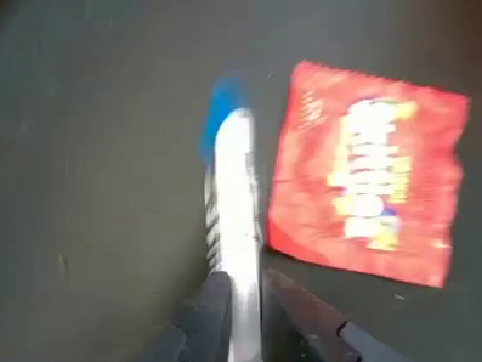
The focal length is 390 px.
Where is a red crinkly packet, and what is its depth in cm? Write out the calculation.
Pixel: (369, 174)
Opposite edges: (278, 156), (457, 191)
Size in the image = sqrt((457 - 278)^2 + (191 - 156)^2) = 182 px
True size ≈ 7.8 cm
Distance = focal length * true size / size in the image = 390 * 7.8 / 182 = 16.7 cm
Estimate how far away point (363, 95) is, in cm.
17.1
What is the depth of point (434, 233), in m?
0.163
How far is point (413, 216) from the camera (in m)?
0.163
